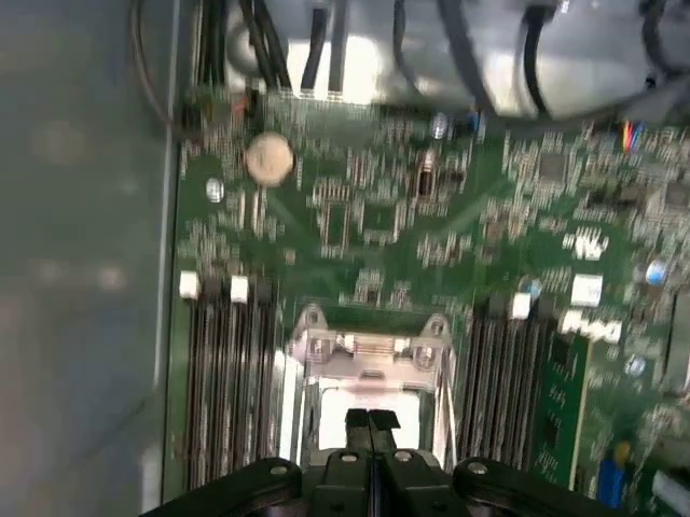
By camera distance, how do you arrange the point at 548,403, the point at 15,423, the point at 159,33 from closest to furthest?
the point at 15,423
the point at 159,33
the point at 548,403

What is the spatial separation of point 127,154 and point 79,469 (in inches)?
4.09

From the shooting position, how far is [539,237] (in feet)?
0.629

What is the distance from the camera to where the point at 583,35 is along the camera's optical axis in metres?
0.198

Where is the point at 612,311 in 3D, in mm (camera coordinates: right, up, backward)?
(124, -22, -195)

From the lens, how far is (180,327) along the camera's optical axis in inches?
7.51

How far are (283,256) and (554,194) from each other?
12.5cm

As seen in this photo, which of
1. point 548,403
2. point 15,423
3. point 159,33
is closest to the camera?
point 15,423

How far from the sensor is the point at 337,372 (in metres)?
0.188

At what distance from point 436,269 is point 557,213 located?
2.38 inches

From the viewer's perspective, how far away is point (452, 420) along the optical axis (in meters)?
0.195

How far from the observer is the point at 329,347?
0.189 meters

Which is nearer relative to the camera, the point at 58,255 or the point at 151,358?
the point at 58,255

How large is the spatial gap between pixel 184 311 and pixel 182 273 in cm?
1.7

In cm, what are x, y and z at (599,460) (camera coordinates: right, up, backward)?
(12.2, -9.3, -20.1)

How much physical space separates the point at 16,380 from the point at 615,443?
0.774ft

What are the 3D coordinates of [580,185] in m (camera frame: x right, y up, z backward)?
(0.107, 0.036, -0.190)

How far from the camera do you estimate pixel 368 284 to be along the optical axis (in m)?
0.192

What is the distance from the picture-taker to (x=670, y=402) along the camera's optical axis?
0.650 ft

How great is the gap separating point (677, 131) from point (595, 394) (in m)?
0.125

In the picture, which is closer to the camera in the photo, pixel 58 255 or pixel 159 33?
pixel 58 255

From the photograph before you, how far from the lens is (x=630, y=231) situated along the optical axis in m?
0.192

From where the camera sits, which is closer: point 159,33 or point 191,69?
point 159,33
